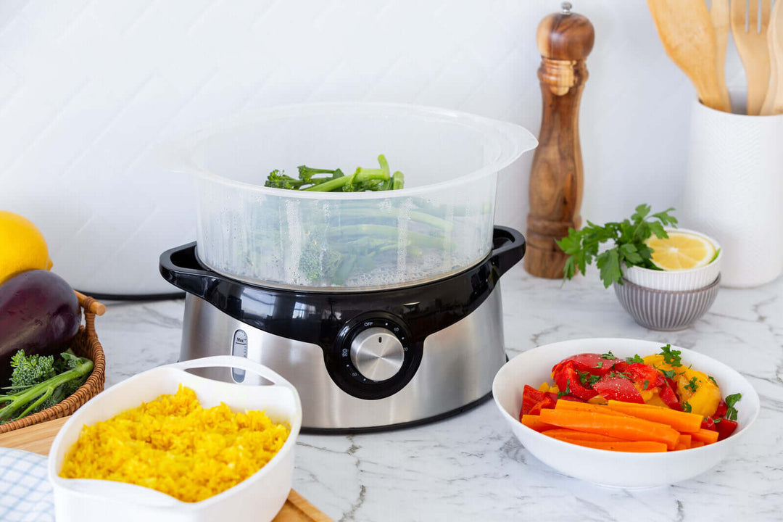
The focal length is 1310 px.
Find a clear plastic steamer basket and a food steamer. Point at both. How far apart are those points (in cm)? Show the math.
Clear plastic steamer basket: pixel (349, 219), depth ≈ 110.3 cm
Food steamer: pixel (377, 245), depth ≈ 111.8 cm
Difference in the image plane ≈ 3.1 cm
Depth difference = 111.8 - 110.3 = 1.5 cm
Total distance = sqrt(difference in the image plane^2 + depth difference^2) = sqrt(3.1^2 + 1.5^2) = 3.4 cm
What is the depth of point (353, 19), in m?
1.38
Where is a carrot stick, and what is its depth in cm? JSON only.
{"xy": [612, 425], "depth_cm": 106.9}
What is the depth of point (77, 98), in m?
1.31
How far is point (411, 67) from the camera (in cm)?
142.2
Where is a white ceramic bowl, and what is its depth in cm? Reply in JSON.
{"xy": [603, 459], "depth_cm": 104.0}
